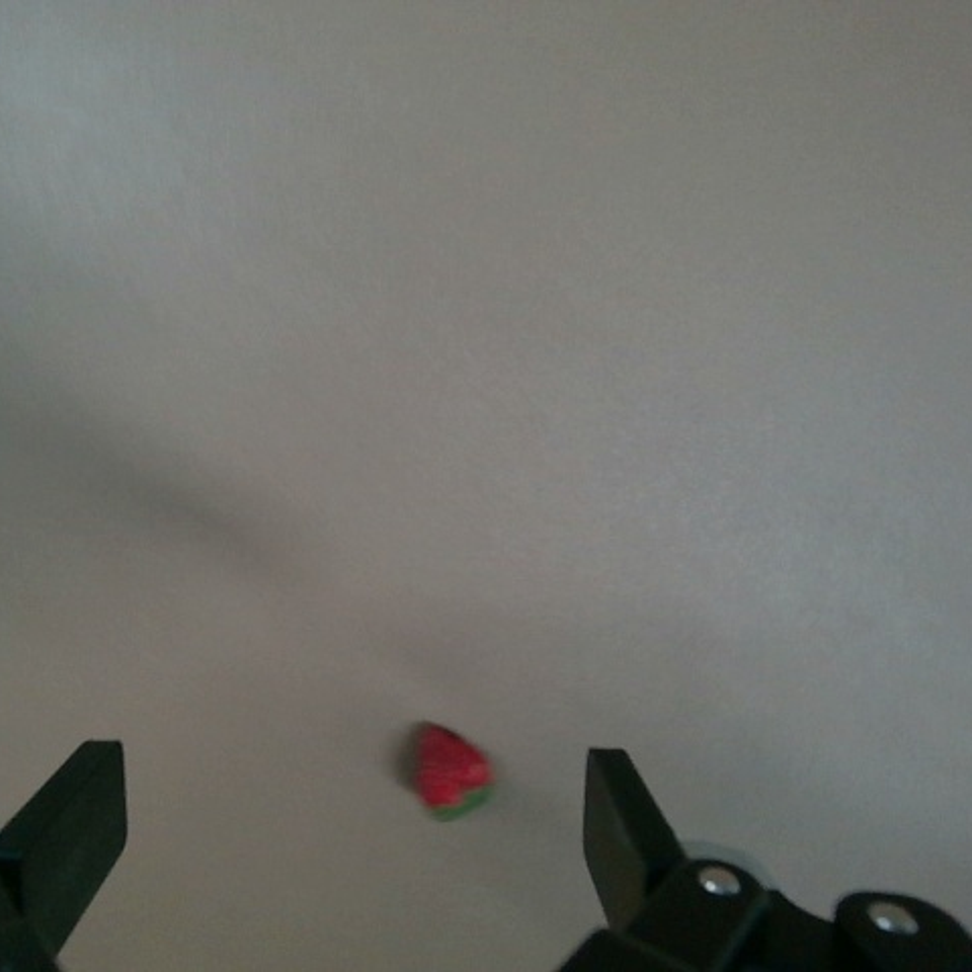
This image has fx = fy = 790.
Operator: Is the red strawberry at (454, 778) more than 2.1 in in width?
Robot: no
